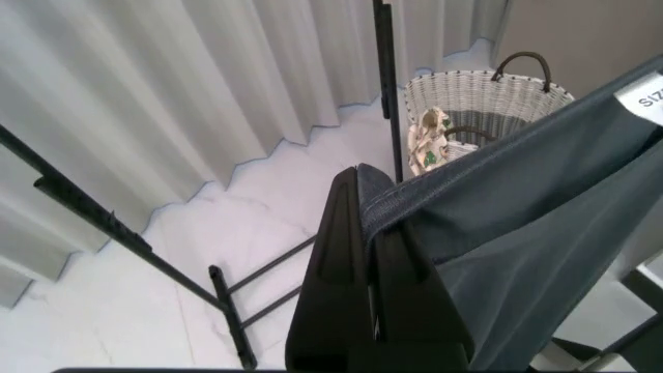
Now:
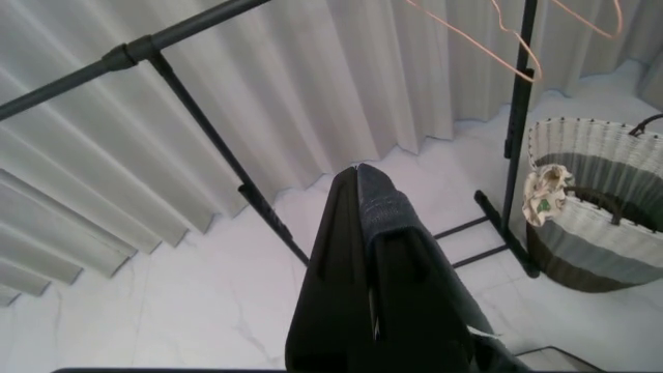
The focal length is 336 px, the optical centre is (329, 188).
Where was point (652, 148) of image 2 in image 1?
[512, 91]
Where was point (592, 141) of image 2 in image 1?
[462, 94]
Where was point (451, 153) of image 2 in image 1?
[340, 139]
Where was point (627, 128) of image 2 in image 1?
[489, 75]
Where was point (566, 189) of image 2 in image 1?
[446, 133]
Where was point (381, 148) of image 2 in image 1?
[267, 144]
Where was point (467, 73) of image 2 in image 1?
[340, 53]
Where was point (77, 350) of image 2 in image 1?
out of view
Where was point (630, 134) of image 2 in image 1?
[492, 80]
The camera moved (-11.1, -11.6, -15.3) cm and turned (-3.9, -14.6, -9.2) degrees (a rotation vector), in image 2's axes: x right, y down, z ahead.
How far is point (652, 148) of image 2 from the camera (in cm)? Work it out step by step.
Same point in image 1: (512, 91)
Lens distortion: small
Without the rotation = (512, 91) rotated by (3.9, 14.6, 9.2) degrees = (670, 88)
Disparity in y = 88 - 148 = -60 px
Pixels from centre = 88 - 188 = -100 px
Depth = (focal length * move down - pixels from centre * move ahead) / disparity = (336 * (-11.6) - (-100) * (-15.3)) / (-60) = (-3897.6 - 1530) / (-60) = -5427.6 / (-60) = 90.5 cm
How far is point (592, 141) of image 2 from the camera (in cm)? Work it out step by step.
Same point in image 1: (462, 94)
Lens distortion: small
Without the rotation = (462, 94) rotated by (3.9, 14.6, 9.2) degrees = (598, 86)
Disparity in y = 86 - 141 = -55 px
Pixels from centre = 86 - 188 = -102 px
Depth = (focal length * move down - pixels from centre * move ahead) / disparity = (336 * (-11.6) - (-102) * (-15.3)) / (-55) = (-3897.6 - 1560.6) / (-55) = -5458.2 / (-55) = 99.2 cm
